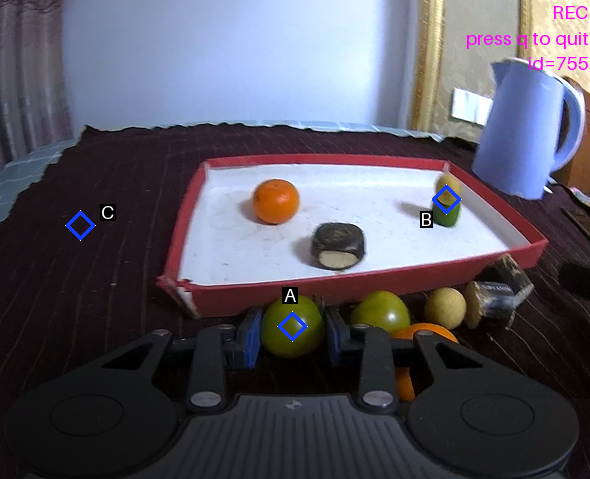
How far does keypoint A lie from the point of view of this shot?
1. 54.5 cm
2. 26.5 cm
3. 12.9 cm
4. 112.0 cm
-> 3. 12.9 cm
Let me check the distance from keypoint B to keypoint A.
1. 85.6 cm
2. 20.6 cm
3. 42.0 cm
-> 2. 20.6 cm
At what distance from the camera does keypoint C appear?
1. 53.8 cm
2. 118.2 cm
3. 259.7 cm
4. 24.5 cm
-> 4. 24.5 cm
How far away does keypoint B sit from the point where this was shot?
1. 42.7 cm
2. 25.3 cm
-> 2. 25.3 cm
